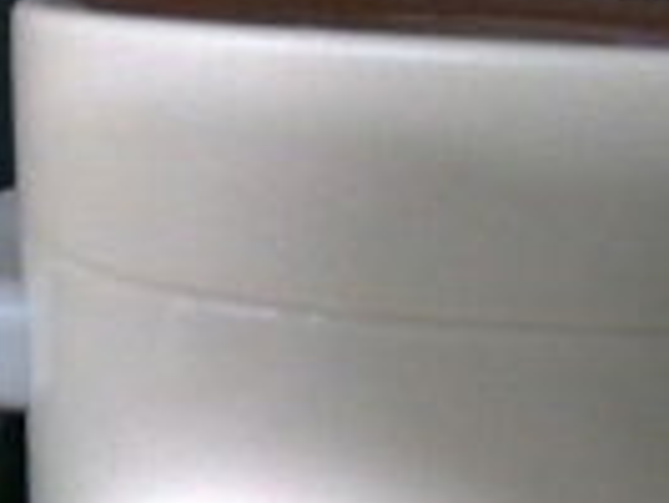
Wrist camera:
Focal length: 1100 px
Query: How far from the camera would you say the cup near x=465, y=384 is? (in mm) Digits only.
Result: 59
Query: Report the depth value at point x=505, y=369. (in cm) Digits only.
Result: 5.8
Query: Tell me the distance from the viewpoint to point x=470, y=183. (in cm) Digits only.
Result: 5.6
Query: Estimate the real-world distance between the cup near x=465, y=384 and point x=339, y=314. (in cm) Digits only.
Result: 0.8
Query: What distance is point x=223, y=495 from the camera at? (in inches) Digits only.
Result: 2.5
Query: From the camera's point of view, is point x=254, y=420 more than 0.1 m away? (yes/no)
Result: No.
